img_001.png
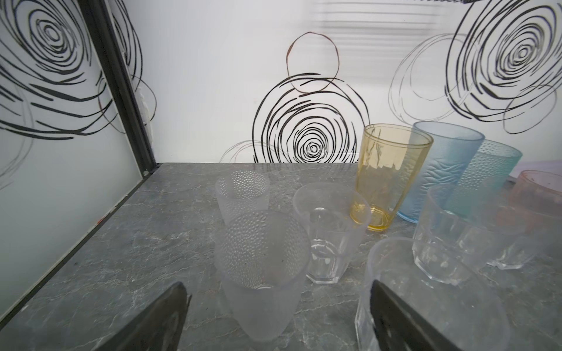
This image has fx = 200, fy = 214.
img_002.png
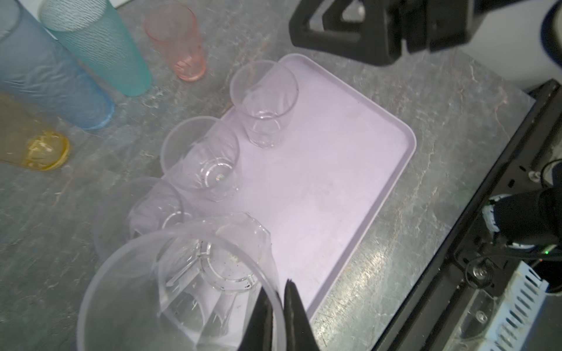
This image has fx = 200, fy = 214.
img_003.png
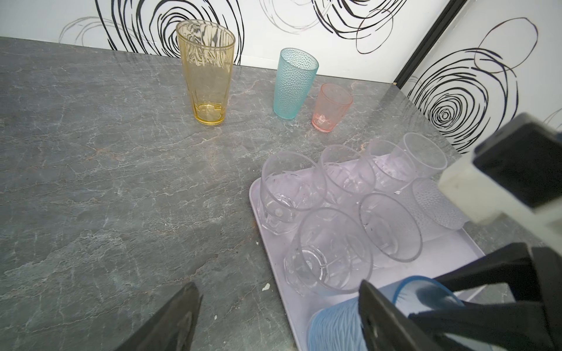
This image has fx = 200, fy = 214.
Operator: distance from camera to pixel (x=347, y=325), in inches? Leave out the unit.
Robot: 6.2
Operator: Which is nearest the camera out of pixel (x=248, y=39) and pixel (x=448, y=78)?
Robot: pixel (x=248, y=39)
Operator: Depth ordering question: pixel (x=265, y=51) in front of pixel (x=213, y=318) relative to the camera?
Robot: No
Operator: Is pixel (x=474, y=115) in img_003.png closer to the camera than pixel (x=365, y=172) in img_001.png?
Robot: No
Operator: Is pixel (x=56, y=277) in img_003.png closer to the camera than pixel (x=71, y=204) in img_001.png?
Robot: Yes
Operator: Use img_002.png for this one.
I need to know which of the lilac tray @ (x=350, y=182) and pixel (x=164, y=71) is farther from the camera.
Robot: pixel (x=164, y=71)
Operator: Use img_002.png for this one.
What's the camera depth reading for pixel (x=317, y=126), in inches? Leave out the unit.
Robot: 13.0
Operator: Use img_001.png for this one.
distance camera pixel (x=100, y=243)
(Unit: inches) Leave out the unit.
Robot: 11.0
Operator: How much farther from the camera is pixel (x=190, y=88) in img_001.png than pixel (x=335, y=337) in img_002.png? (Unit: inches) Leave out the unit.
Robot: 8.8
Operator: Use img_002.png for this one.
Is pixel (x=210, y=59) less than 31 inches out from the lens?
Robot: Yes
